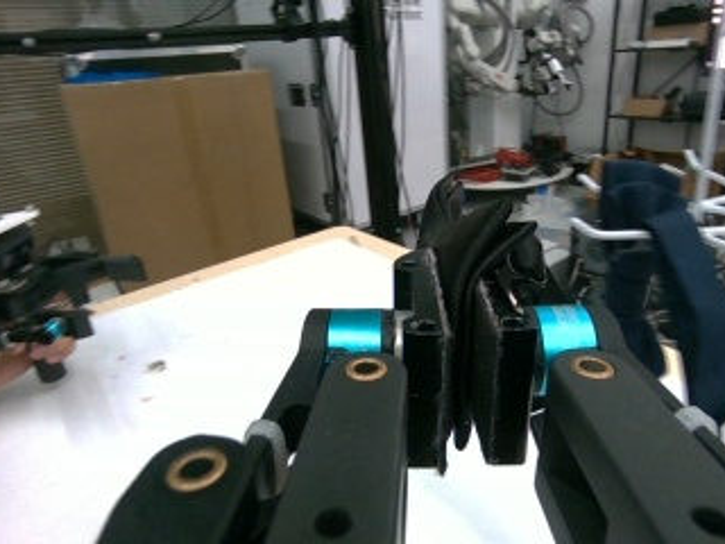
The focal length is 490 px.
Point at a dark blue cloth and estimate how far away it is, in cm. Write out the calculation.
Location: (642, 200)
Edge pixels: (607, 165), (724, 421)
Size in the image = sqrt((724 - 607)^2 + (421 - 165)^2) = 281 px
Real size ≈ 11.0 cm
Distance = focal length * real size / size in the image = 490 * 11.0 / 281 = 19.2 cm
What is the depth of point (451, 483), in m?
0.348
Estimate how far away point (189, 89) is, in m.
1.833
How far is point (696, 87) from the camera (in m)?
2.851
